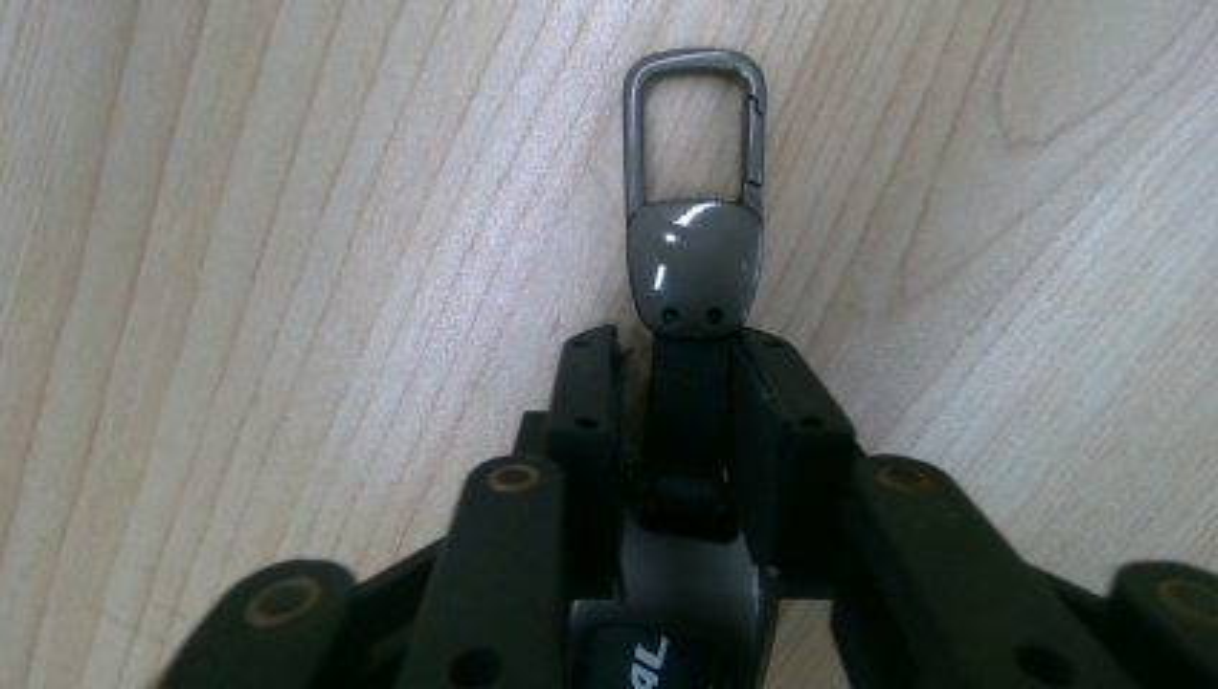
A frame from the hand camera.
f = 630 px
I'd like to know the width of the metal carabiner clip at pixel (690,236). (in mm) 20
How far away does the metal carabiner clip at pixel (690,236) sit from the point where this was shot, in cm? 8.3
